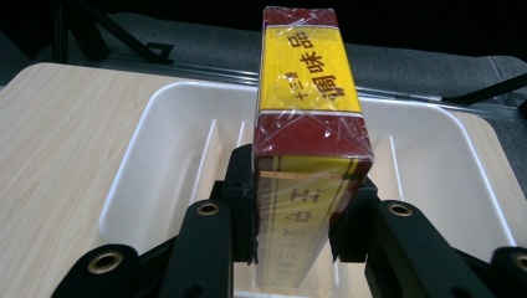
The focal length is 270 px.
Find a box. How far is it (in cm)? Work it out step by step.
Location: (308, 112)
Endpoints: (252, 150), (372, 150)
Apparent size = 372 − 252 = 120 px
Physical size ≈ 2.4 cm
Depth = focal length × physical size ÷ apparent size = 270 × 2.4 ÷ 120 = 5.4 cm
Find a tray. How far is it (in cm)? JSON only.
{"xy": [162, 162], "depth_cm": 22.2}
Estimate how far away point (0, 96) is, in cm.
32.3
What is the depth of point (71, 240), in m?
0.232
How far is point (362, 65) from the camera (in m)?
1.383
